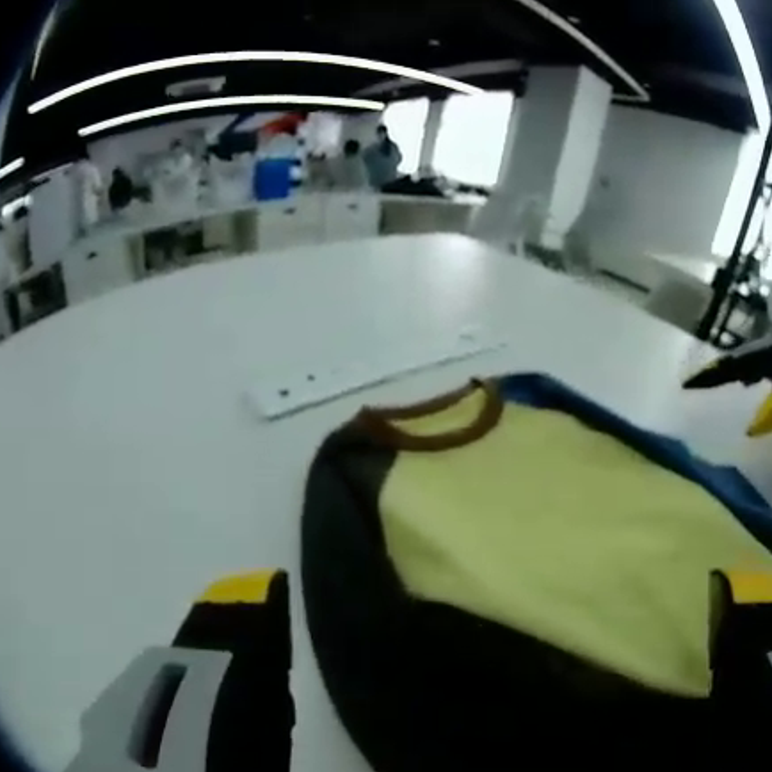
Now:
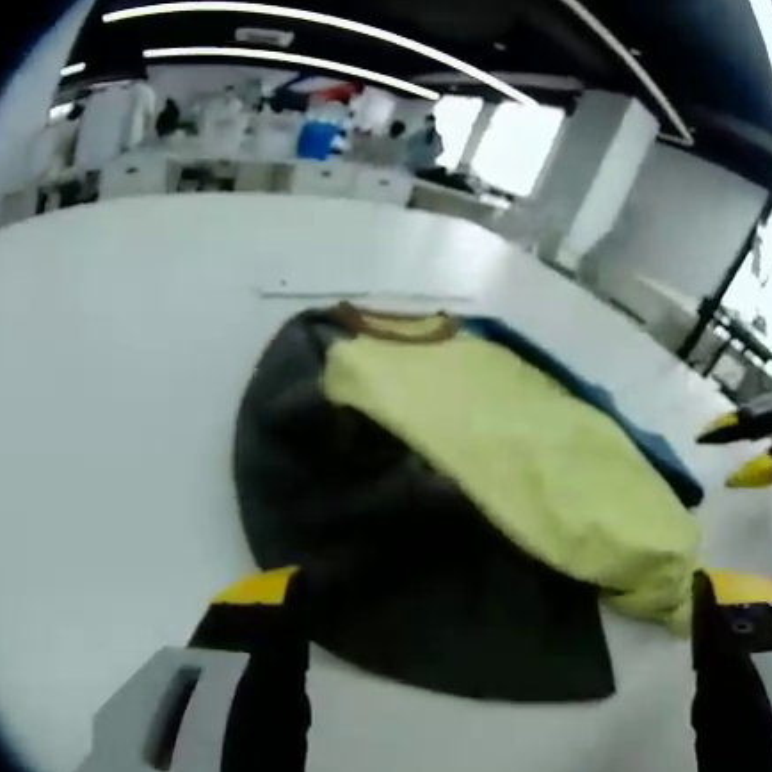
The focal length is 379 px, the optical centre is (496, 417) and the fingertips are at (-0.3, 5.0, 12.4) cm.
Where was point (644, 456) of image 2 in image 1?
[737, 518]
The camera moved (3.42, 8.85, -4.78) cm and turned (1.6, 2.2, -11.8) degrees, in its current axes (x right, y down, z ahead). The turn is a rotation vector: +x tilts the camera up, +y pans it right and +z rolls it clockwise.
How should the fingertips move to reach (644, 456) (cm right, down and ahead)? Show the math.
Same point in image 1: (737, 518)
Lens distortion: too large to triangulate
Depth ≈ 29.9 cm
Right of the camera ≈ 12.4 cm
Down from the camera ≈ 3.2 cm
Offset = (right, down, depth) − fingertips = (12.4, 3.2, 29.9) − (-0.3, 5.0, 12.4) = (12.7, -1.8, 17.5) cm
Between the fingers? no
